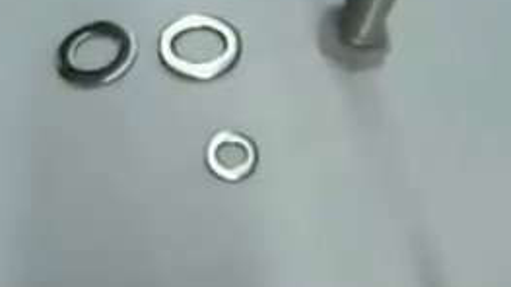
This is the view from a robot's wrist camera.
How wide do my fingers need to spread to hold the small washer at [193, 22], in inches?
1.3

